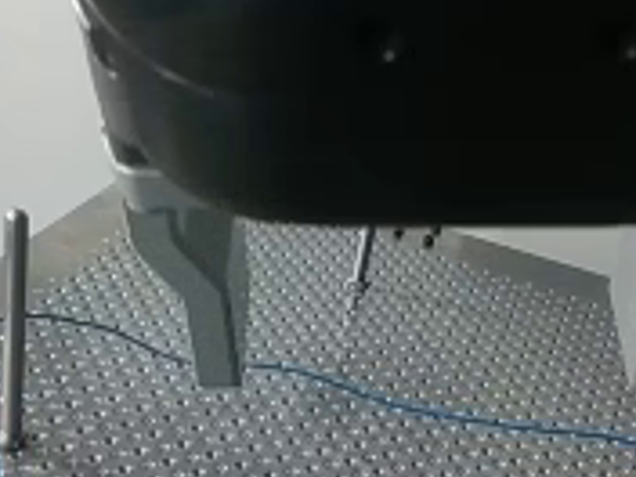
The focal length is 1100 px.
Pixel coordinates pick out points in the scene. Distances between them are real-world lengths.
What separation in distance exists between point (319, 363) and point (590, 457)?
20.4 centimetres

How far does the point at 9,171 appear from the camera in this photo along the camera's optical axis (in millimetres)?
1769

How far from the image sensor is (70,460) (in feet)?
2.173

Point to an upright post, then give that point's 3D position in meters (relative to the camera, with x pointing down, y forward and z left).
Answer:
[12, 330], at (0.053, 0.629, 0.173)

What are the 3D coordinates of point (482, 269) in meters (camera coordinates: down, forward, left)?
(0.027, 0.979, -0.147)

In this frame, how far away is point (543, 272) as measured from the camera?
39.12 inches

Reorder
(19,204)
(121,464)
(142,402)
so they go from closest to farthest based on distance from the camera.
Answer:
1. (121,464)
2. (142,402)
3. (19,204)

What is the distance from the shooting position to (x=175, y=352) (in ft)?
2.569

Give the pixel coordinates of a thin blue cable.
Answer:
(518, 424)

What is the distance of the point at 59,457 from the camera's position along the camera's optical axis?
0.663 metres

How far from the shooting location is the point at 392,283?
929 millimetres

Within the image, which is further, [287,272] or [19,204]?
[19,204]

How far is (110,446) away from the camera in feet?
2.230

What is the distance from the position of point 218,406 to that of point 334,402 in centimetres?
8.3

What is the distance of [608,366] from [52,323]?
0.429 metres

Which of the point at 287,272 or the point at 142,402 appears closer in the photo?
the point at 142,402

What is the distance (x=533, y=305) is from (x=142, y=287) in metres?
0.330

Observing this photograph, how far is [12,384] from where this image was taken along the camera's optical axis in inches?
25.47

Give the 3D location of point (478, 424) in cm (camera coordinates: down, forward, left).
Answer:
(13.1, 76.1, -11.3)
